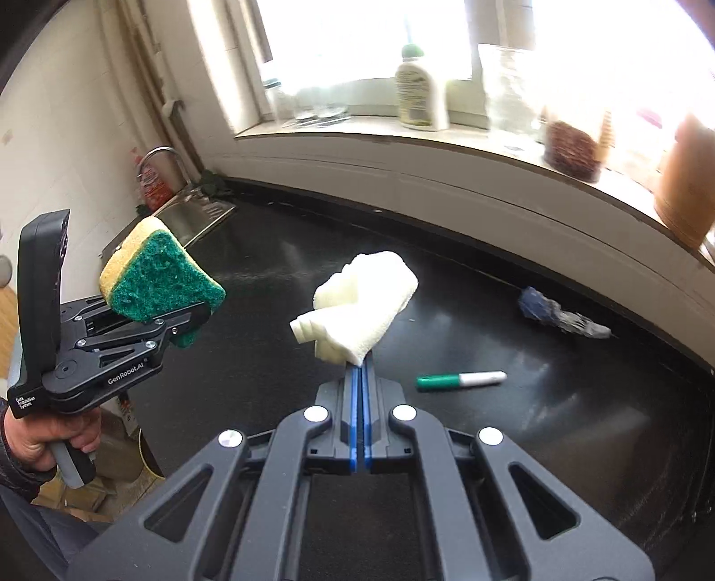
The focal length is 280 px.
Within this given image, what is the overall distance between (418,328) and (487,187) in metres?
0.198

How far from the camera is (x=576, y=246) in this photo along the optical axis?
0.255m

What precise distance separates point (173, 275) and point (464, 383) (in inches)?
11.36

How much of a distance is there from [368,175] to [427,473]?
42.0cm

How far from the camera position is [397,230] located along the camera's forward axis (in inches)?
17.02

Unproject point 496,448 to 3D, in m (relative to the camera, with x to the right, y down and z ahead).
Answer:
(0.038, 0.043, 0.061)

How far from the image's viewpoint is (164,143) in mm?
751

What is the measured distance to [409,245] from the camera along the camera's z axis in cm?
43.4

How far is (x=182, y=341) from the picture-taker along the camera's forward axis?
17.7cm

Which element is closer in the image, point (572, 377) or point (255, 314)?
point (572, 377)

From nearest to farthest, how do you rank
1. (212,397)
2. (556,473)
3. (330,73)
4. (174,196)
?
(556,473) → (212,397) → (330,73) → (174,196)

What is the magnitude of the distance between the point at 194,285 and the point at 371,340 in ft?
0.440

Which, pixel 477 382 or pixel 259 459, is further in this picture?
pixel 477 382

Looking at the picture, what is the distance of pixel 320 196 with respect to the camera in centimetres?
50.9

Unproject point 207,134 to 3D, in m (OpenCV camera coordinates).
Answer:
(-0.447, -0.466, 0.616)

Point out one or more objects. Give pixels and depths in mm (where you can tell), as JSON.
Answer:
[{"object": "crumpled blue-grey scrap", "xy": [559, 315], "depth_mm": 273}, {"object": "white bottle", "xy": [420, 90], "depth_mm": 274}, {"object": "brown pot", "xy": [688, 192]}, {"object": "window sill", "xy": [447, 143]}]

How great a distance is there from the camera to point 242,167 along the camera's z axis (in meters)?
0.628

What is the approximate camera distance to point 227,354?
0.356 m
